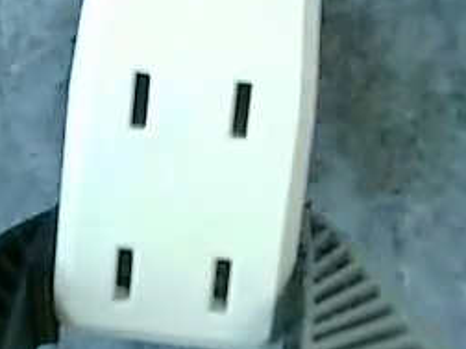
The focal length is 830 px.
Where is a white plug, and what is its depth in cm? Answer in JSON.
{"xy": [191, 115], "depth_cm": 10.8}
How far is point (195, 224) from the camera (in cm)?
10.9
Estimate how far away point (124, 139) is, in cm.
11.0
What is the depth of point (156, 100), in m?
0.109
